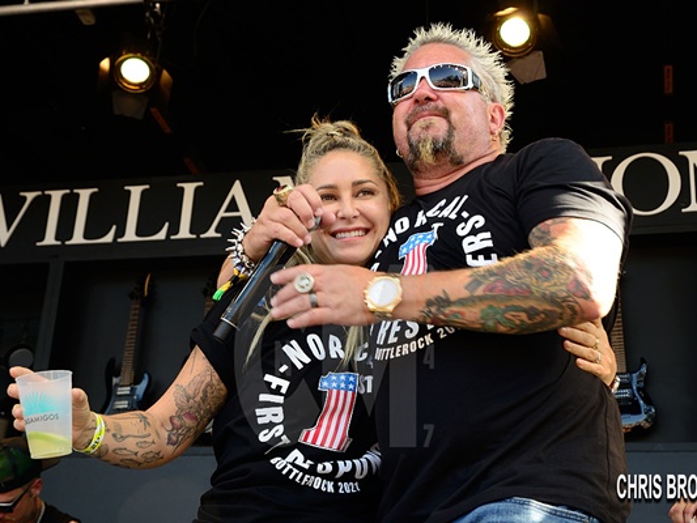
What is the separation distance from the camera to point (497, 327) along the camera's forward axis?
1.65 m

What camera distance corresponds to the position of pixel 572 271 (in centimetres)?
163

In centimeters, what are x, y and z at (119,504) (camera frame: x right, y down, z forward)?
(-107, 113, 471)

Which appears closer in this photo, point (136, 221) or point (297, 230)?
point (297, 230)

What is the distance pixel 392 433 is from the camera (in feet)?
6.11

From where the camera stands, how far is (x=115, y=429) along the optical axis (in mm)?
2209

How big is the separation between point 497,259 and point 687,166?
3146 millimetres

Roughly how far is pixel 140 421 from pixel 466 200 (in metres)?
0.90

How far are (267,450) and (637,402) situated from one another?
286 cm

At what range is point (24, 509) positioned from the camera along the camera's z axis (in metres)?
4.80

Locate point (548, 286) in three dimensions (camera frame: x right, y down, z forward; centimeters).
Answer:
(32, 4, 163)

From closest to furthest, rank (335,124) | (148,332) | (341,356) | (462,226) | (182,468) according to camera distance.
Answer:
(462,226) < (341,356) < (335,124) < (182,468) < (148,332)

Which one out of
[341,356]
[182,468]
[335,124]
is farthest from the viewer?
[182,468]

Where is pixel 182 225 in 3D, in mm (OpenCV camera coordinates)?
(-835, -181, 5078)

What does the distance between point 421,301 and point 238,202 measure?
347 centimetres

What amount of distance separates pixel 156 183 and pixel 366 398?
128 inches

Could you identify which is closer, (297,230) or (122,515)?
(297,230)

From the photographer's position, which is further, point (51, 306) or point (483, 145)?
point (51, 306)

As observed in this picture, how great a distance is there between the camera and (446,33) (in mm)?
2484

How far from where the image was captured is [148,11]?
4.53 metres

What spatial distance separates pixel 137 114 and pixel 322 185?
2754mm

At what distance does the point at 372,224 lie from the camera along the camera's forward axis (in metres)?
2.41

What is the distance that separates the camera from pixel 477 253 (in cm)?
188
